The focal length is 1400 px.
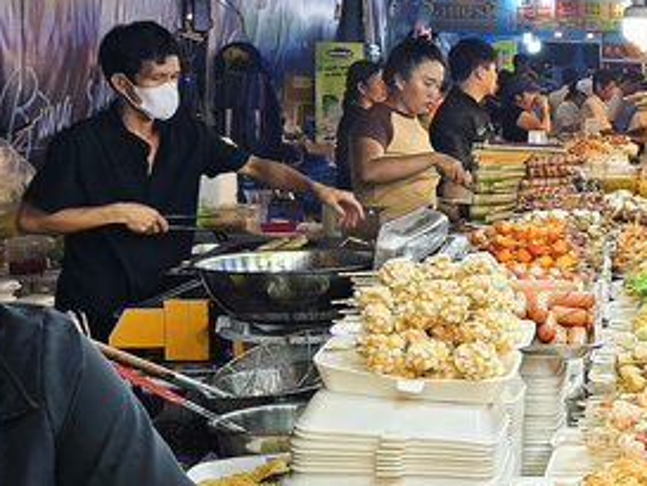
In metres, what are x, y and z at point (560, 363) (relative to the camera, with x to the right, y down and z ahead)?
(0.76, 0.39, 4.48)

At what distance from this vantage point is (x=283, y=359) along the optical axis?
13.9 ft

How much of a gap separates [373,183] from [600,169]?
125 inches

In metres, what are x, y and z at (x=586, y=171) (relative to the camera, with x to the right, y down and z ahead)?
(2.03, -0.55, 10.67)

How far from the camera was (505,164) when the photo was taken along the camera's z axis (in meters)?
9.41

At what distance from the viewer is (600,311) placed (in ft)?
19.8

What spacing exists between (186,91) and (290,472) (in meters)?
13.0

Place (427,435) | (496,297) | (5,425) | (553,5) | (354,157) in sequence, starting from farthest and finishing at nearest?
(553,5), (354,157), (496,297), (427,435), (5,425)

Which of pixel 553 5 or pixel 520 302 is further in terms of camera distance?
pixel 553 5

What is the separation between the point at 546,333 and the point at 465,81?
6015 mm

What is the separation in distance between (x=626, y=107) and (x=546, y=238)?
53.4 ft

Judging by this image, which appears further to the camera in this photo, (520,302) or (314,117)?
(314,117)

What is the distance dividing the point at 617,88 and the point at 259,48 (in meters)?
7.40

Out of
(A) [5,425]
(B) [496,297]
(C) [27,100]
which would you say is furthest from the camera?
(C) [27,100]

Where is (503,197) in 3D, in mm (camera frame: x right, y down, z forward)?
(1188, -297, 9166)

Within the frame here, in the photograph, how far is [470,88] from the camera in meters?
10.3

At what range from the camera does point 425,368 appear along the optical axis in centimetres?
354

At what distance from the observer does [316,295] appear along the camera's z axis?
15.6ft

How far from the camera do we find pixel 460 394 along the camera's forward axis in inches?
138

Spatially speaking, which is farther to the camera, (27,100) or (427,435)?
(27,100)

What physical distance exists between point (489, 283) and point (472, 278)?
65 mm

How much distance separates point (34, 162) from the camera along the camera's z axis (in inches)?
457

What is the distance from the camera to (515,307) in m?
4.34
